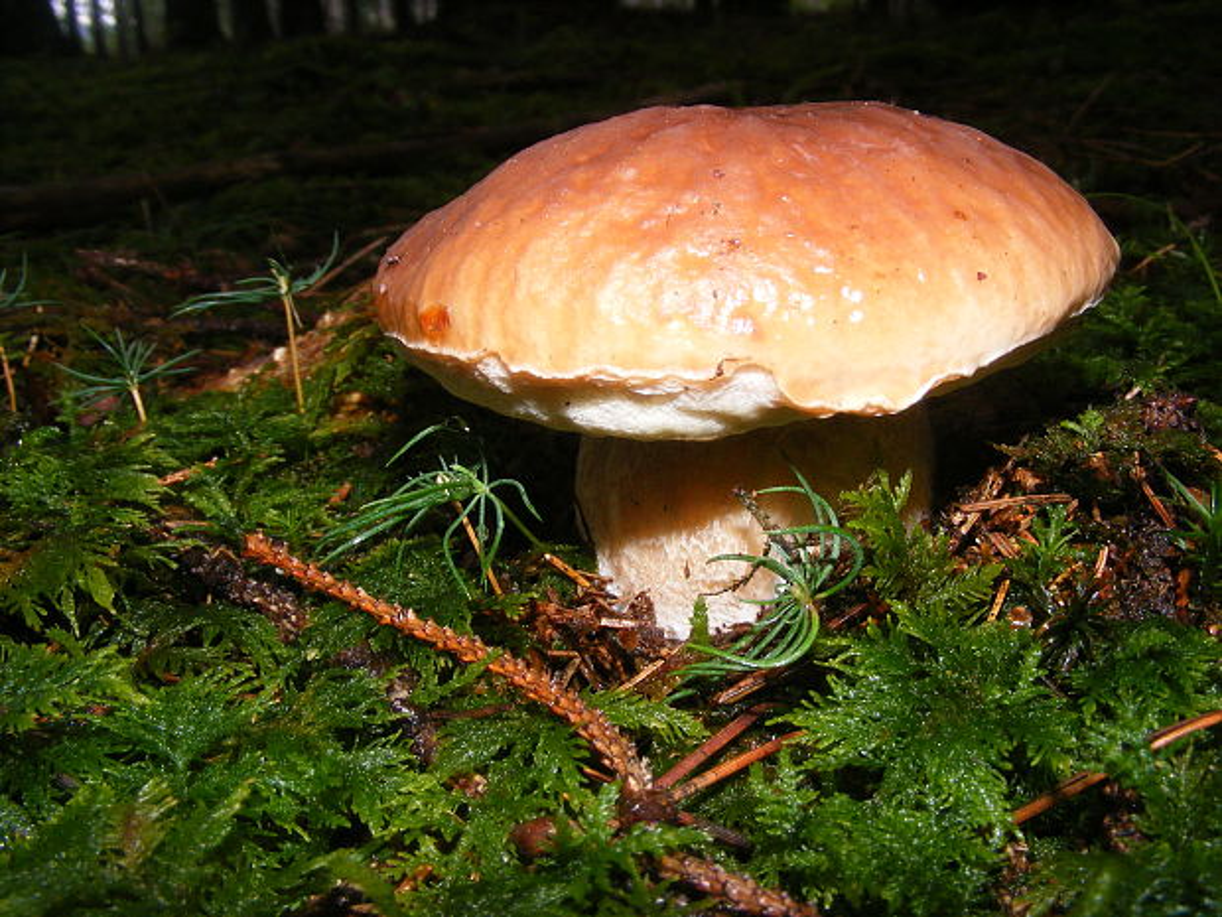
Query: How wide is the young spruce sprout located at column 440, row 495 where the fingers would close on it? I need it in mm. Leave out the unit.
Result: 41
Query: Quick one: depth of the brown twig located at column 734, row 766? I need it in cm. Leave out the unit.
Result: 16.9
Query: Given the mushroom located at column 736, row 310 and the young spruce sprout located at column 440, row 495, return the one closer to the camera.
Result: mushroom
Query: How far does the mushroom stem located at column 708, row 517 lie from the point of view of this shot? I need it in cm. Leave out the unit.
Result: 19.9
